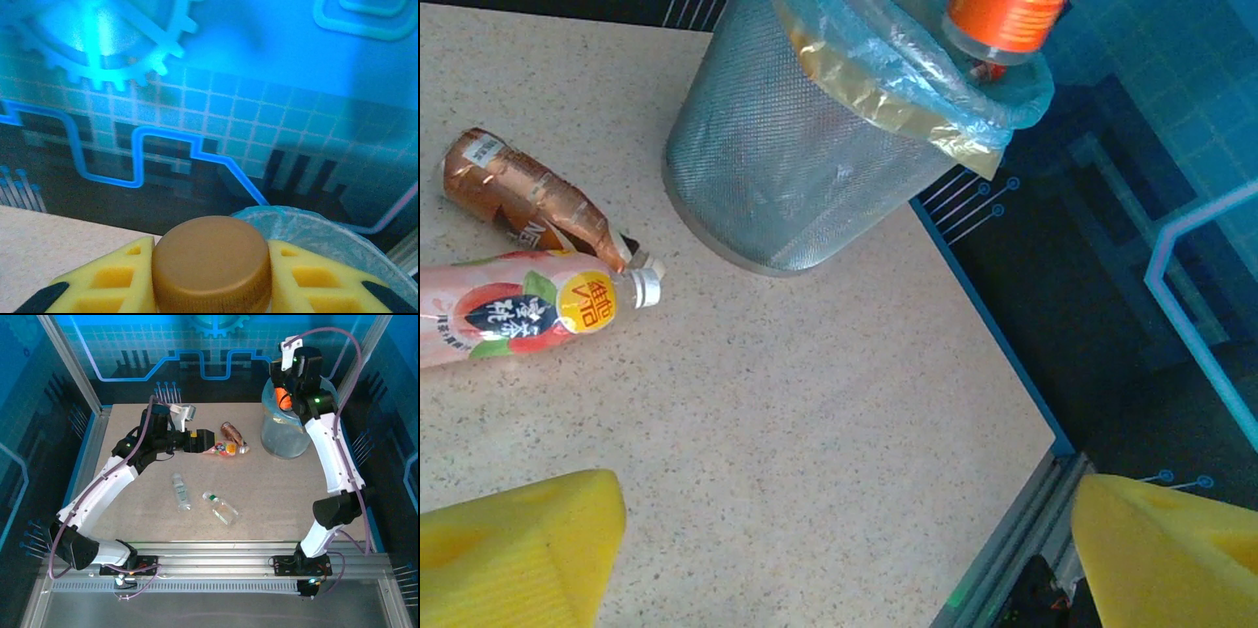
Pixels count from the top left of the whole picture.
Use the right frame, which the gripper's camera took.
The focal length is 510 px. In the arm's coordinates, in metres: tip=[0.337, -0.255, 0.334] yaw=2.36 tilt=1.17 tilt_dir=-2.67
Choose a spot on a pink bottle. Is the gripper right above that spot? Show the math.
Pink bottle: pixel (499, 318)
Spot straight below the gripper: (532, 602)
Gap right in the picture: about -0.077 m
Gap up in the picture: about 0.149 m
Picture right, in the arm's axes = (cos(yaw), sin(yaw)) = (cos(2.36), sin(2.36)) = (-0.710, 0.704)
Picture up, in the arm's axes = (-sin(yaw), cos(yaw)) = (-0.704, -0.710)
Move = gap right * picture right + gap up * picture up = -0.077 * (-0.710, 0.704) + 0.149 * (-0.704, -0.710) = (-0.050, -0.160) m
Target = tip + move = (0.337, -0.255) + (-0.050, -0.160) = (0.287, -0.415) m
Length of the move = sqrt((-0.050)^2 + (-0.160)^2) = 0.168 m
Lined up (within 0.02 m)? 0.168 >= 0.02, so no
